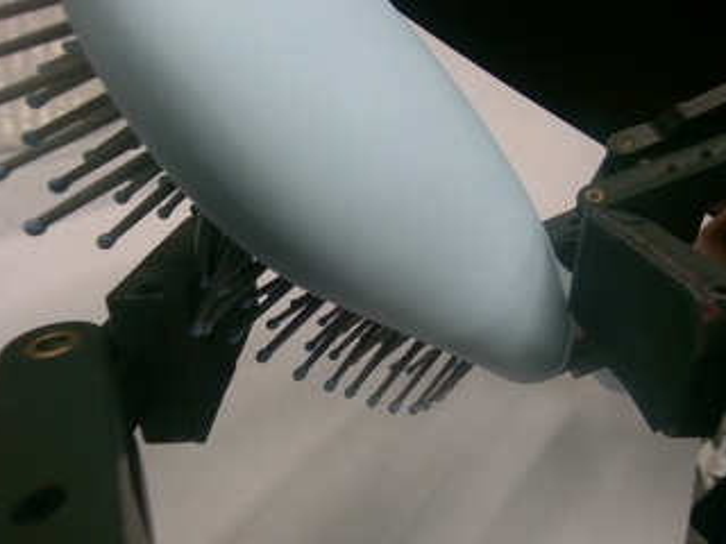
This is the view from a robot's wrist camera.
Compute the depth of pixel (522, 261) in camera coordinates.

From the viewpoint of this photo, pixel (522, 261) is 95 mm away.

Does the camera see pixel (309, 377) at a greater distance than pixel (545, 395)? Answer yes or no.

no

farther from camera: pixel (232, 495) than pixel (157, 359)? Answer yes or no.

yes

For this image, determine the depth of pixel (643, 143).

From where the picture was taken, pixel (643, 143) is about 149 mm away.

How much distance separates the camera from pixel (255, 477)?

Pixel (255, 477) appears at a camera distance of 163 mm.

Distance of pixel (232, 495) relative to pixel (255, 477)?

Pixel (255, 477) and pixel (232, 495) are 9 mm apart.

